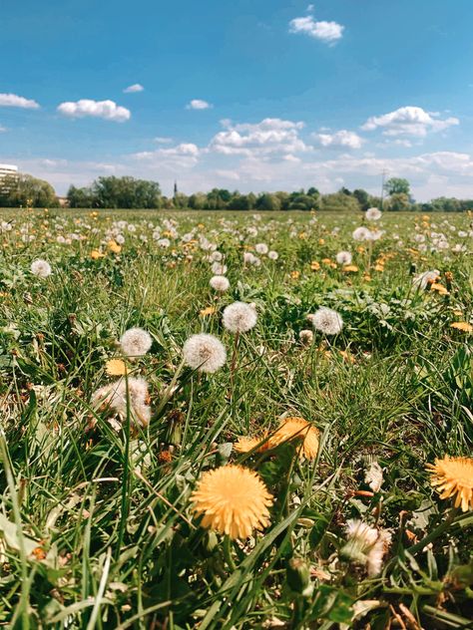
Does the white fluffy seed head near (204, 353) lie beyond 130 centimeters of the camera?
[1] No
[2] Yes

[1]

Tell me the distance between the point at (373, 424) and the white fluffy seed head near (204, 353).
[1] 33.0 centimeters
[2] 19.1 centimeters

[2]

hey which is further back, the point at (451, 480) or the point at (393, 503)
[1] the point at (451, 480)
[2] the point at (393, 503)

[2]

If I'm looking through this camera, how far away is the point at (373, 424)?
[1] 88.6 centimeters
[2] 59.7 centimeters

[2]

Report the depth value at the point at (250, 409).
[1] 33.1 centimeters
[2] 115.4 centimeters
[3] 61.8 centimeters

[3]

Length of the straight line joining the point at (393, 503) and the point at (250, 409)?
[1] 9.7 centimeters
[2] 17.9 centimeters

[2]

